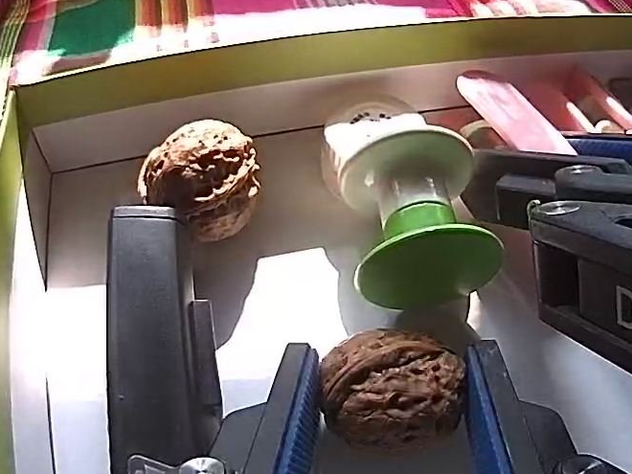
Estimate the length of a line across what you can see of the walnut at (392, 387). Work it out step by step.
Physical size ~ 2.4 cm
Opposite edges: (392, 328), (392, 449)
Size in pixels = 449 - 328 = 121 px
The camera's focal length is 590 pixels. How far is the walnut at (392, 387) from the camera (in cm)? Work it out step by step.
Depth = focal length * physical size / size in pixels = 590 * 2.4 / 121 = 11.7 cm
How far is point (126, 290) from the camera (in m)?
0.108
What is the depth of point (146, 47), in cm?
19.6
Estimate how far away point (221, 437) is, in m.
0.088
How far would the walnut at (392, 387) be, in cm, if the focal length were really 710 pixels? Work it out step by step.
Depth = focal length * physical size / size in pixels = 710 * 2.4 / 121 = 14.1 cm
